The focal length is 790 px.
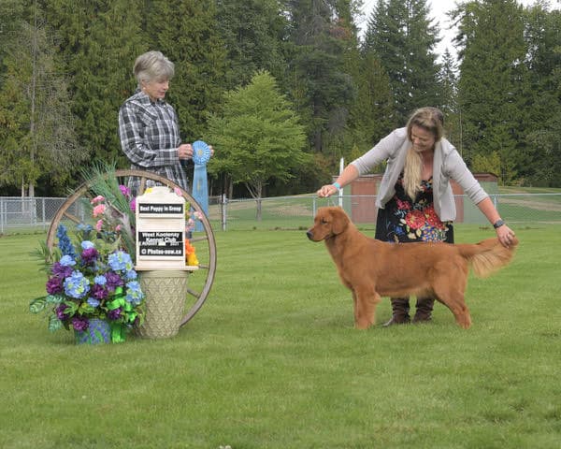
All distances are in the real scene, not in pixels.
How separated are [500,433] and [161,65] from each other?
12.4ft

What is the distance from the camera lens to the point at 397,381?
453 cm

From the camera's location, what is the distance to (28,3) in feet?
147

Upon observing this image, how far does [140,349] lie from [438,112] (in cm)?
294

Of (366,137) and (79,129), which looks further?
(366,137)

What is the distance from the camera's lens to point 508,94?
5919 cm

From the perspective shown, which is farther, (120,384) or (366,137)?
(366,137)

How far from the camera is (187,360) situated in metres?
5.18

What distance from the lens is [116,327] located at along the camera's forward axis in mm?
5898

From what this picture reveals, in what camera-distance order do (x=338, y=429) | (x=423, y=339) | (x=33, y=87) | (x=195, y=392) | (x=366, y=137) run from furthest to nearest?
(x=366, y=137) > (x=33, y=87) > (x=423, y=339) > (x=195, y=392) > (x=338, y=429)

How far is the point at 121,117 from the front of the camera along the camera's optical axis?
6.18m

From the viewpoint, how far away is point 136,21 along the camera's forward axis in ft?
156

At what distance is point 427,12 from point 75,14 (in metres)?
37.5

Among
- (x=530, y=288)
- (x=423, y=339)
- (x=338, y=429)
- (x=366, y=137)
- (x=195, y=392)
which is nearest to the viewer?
(x=338, y=429)

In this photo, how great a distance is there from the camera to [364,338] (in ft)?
19.3

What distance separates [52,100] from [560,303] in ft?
124

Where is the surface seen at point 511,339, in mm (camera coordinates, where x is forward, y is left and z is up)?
(5797, -1695, -839)

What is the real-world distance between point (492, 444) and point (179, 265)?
3.10 m

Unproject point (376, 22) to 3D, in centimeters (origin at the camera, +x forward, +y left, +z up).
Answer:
(7075, -857, 1801)

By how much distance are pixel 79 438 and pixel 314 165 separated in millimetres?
52838

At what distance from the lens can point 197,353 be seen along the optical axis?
5.45 meters

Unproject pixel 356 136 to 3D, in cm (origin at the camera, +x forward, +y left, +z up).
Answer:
(5988, -577, 669)

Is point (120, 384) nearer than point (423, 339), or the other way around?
point (120, 384)
